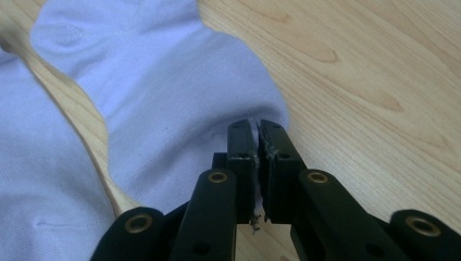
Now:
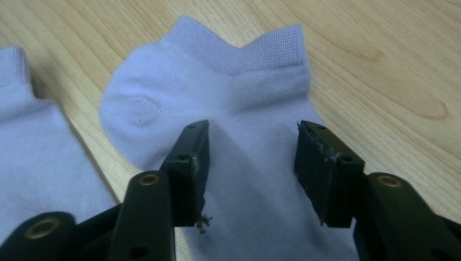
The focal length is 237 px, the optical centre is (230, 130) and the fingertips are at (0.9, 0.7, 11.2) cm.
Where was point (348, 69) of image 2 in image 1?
[263, 27]
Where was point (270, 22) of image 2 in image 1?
out of view
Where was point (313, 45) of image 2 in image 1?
[237, 11]
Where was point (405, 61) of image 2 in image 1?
[306, 21]
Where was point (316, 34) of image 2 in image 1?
[240, 3]
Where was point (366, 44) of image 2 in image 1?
[278, 9]
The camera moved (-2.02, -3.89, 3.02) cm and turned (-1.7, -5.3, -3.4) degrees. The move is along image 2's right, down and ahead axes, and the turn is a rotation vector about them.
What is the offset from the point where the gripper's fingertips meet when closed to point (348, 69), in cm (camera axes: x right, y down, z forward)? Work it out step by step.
Same point in image 1: (263, 27)
Lens distortion: small
Without the rotation = (263, 27) rotated by (1.7, 5.3, 3.4) degrees = (293, 19)
Shift in x = 293 - 348 = -55 px
Pixels from centre = 293 - 230 = 63 px
Depth = (focal length × move right - pixels from centre × move ahead) / shift = (237 × (-2.02) - 63 × 3.02) / (-55) = (-478.74 - 190.26) / (-55) = -669 / (-55) = 12.2 cm
Right of the camera = (x - centre x) × depth / focal length = (348 - 230) × 12.2 / 237 = 6.1 cm
Down from the camera = (y - centre y) × depth / focal length = (69 - 130) × 12.2 / 237 = -3.1 cm
Offset = (right, down, depth) - fingertips = (6.1, -3.1, 12.2) - (0.9, 0.7, 11.2) = (5.2, -3.8, 1.0) cm
Between the fingers? no
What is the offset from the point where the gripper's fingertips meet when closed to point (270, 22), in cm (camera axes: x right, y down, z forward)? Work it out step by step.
Same point in image 1: out of view, so can't triangulate
Depth ≈ 12.7 cm
Right of the camera = (x - centre x) × depth / focal length = (270 - 230) × 12.7 / 237 = 2.1 cm
Down from the camera = (y - centre y) × depth / focal length = (22 - 130) × 12.7 / 237 = -5.8 cm
Offset = (right, down, depth) - fingertips = (2.1, -5.8, 12.7) - (0.9, 0.7, 11.2) = (1.2, -6.5, 1.5) cm
Between the fingers? no
